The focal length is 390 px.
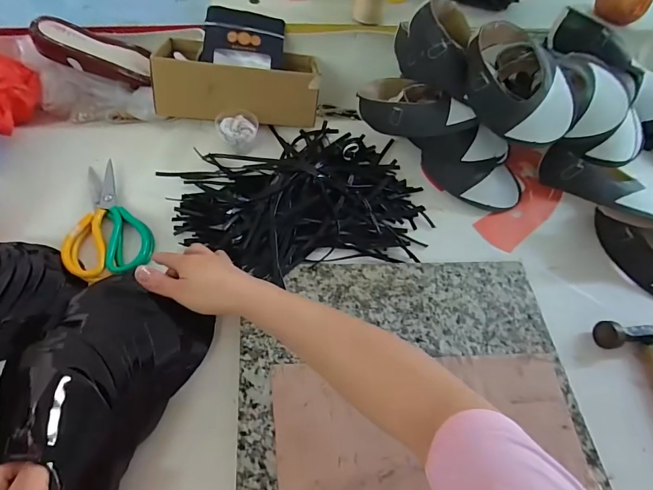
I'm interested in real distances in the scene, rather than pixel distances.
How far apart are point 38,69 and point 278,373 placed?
0.648m

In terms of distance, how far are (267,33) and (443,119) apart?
33.9cm

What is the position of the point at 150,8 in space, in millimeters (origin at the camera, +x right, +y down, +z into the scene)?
(-422, -566, 911)

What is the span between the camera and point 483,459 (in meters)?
0.257

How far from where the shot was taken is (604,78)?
0.594 metres

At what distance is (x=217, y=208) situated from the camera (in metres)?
0.530

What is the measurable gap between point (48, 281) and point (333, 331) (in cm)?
35.7

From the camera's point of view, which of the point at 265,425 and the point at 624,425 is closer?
the point at 265,425

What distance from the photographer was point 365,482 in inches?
15.60

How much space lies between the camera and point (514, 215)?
0.622 meters

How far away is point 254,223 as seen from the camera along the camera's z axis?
0.511 m

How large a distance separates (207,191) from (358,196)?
0.216 m

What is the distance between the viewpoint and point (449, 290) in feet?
1.703

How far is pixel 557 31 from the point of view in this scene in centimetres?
67.7

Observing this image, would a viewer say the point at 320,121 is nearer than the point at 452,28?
No

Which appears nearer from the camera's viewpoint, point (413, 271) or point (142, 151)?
point (413, 271)

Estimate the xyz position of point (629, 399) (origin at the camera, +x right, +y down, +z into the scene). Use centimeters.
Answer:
(36.0, 18.5, 50.0)

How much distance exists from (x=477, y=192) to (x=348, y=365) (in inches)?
15.37

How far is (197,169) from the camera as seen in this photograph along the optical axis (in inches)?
23.18

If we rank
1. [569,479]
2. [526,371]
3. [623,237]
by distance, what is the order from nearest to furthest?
[569,479]
[526,371]
[623,237]

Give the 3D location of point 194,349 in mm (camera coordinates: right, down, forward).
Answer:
(-148, 116, 426)

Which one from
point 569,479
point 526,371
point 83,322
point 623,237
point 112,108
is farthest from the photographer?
point 112,108

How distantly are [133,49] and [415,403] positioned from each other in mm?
717
